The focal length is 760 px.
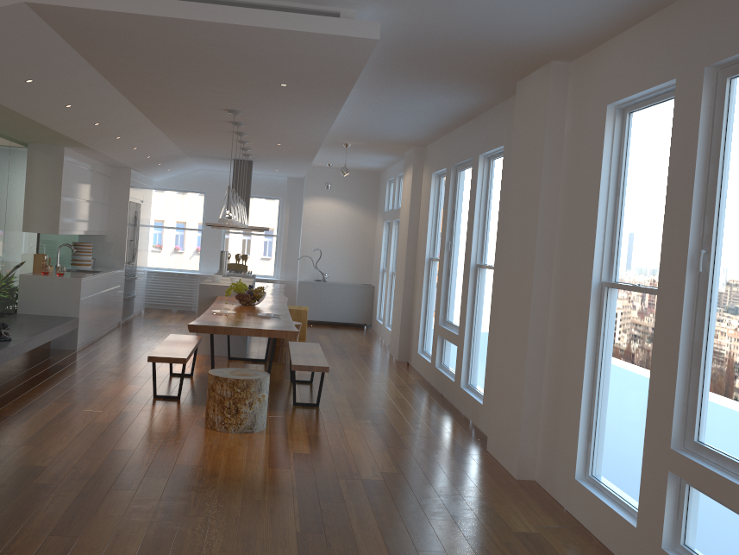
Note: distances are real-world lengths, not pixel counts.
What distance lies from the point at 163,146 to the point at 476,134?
14.4 ft

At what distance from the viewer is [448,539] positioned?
388 centimetres

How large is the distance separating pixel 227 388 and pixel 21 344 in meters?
2.25

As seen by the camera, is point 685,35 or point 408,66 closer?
point 685,35

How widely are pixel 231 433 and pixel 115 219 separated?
6.33m

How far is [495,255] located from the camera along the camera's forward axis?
6.25 m

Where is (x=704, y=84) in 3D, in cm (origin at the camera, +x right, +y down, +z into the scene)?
(146, -84, 335)

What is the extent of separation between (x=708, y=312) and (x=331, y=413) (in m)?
3.76

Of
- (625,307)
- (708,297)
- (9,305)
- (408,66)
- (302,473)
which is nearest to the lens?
(708,297)

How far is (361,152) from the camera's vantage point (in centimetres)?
1061

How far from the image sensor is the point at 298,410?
6.48 meters

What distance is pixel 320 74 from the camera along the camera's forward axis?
4.96m

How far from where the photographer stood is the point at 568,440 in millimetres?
4532

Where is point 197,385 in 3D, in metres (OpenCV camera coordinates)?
(-1.61, 1.01, 7.18)

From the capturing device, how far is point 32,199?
331 inches

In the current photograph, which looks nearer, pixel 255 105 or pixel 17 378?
pixel 255 105

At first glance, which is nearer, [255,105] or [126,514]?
[126,514]

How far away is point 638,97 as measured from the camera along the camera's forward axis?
160 inches

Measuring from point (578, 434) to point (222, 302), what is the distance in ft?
15.4

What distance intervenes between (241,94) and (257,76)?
76 cm

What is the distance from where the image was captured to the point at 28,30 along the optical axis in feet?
13.7

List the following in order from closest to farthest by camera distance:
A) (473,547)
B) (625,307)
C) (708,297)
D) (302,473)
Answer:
(708,297) → (473,547) → (625,307) → (302,473)

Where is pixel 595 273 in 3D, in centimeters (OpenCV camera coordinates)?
(128, -3, 436)
